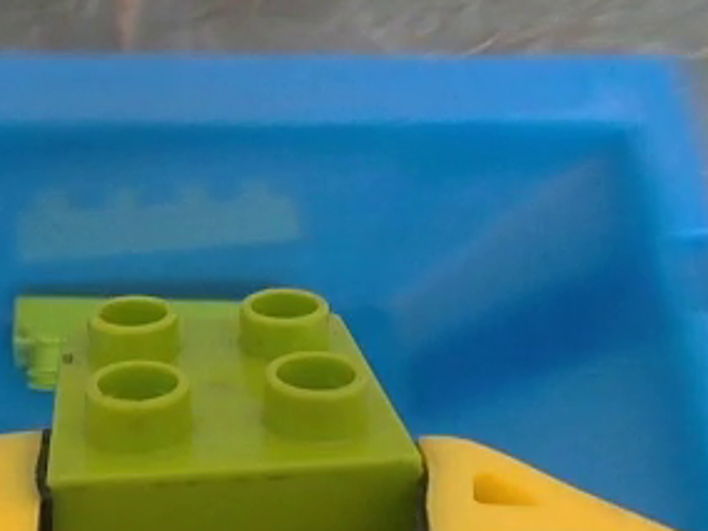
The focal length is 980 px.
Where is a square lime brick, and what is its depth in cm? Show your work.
Location: (218, 472)
Endpoints: (43, 506), (424, 491)
Apparent size = √((424 - 43)² + (506 - 491)²) = 381 px
Actual size ≈ 3.1 cm
Distance from the camera = focal length × actual size / apparent size = 980 × 3.1 / 381 = 8.0 cm
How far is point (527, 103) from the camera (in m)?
0.152
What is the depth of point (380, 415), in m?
0.086
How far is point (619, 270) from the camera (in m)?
0.162
